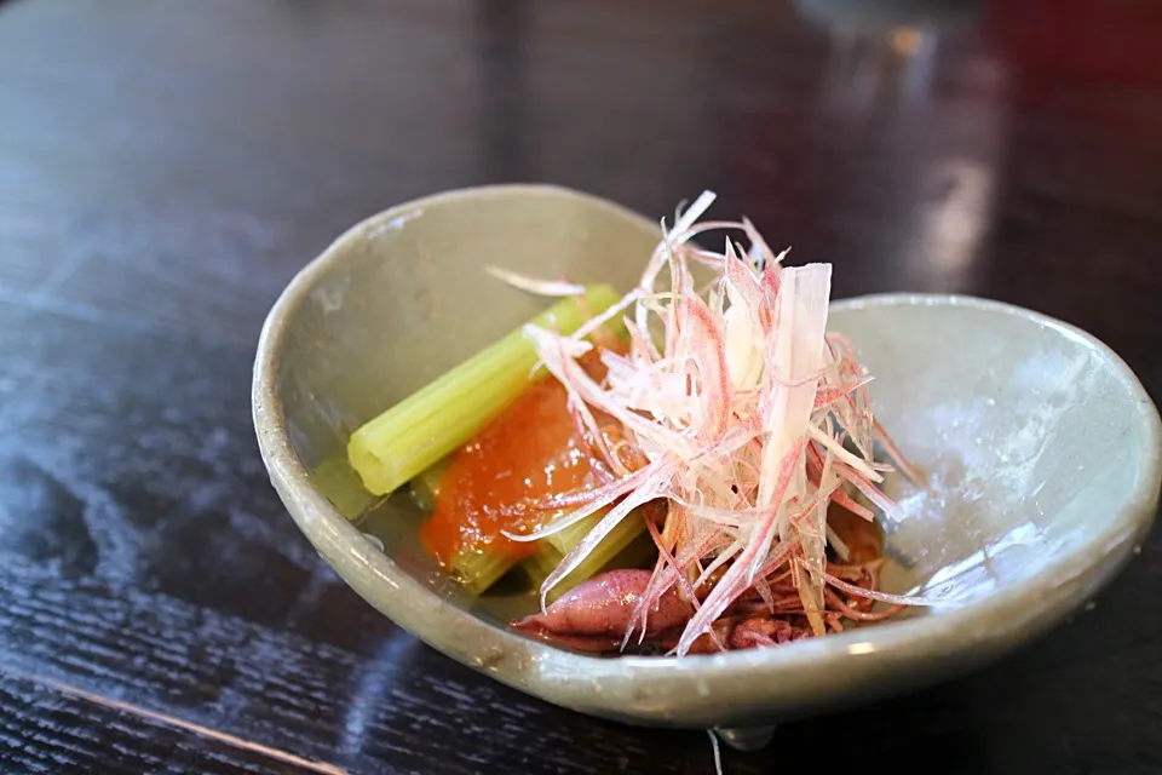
Query: The orange miso sauce located at 510,475 from the cut celery-like stalk located at 459,401, distance?
Result: 0.6 inches.
Query: Give the depth of the shredded pink garnish relative to the camera.
Result: 7.9 inches.
Query: Estimate the camera's range to the orange miso sauce located at 510,475.
Result: 8.3 inches.
